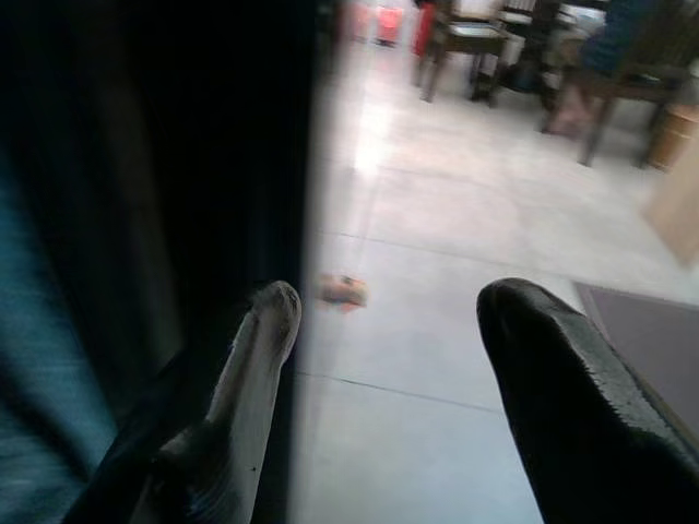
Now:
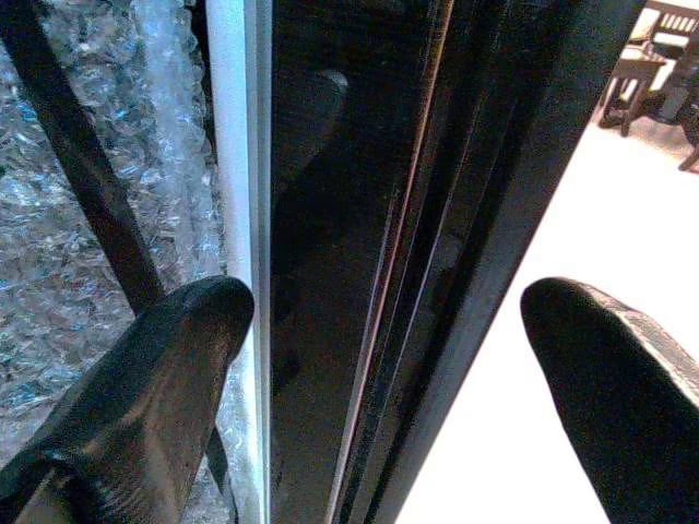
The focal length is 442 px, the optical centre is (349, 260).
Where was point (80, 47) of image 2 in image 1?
out of view
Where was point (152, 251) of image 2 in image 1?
out of view
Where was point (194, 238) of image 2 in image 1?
out of view
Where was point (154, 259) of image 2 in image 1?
out of view
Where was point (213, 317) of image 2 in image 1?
on the gripper
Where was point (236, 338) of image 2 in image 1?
on the gripper
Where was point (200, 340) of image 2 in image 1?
on the gripper
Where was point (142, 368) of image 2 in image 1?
on the gripper
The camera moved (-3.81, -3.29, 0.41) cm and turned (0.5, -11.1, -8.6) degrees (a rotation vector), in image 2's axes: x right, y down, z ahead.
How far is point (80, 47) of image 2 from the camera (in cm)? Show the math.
In image 1: out of view, so can't triangulate
Depth: about 8.2 cm
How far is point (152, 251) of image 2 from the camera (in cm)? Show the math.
In image 1: out of view, so can't triangulate
Depth: about 11.4 cm
